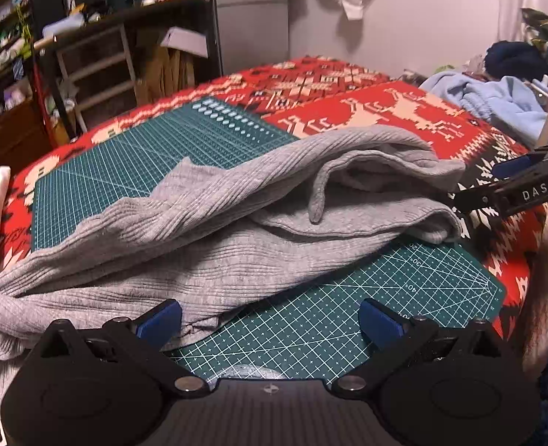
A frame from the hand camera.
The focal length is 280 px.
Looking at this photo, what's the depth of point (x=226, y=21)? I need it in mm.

1262 mm

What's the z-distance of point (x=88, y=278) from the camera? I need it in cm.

13.8 cm

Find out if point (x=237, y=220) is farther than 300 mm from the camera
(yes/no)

no

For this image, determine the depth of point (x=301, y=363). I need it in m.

0.133 m

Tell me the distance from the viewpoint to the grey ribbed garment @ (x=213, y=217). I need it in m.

0.150 m

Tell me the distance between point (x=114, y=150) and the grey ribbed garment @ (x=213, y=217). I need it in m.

0.247 m

